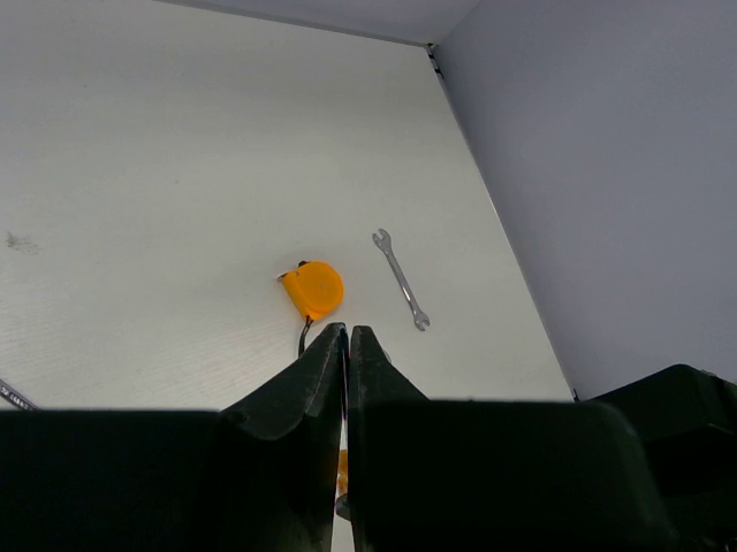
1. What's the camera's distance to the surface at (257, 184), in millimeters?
Approximately 484 mm.
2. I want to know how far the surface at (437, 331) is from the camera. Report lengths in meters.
Its depth is about 0.566 m.
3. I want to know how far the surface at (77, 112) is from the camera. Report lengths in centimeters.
Somewhere near 39.9 cm.
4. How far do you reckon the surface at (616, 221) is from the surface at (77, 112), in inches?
Just about 26.5 in.
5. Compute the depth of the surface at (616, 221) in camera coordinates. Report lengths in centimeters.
About 64.6 cm.
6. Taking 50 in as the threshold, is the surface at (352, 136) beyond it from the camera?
no
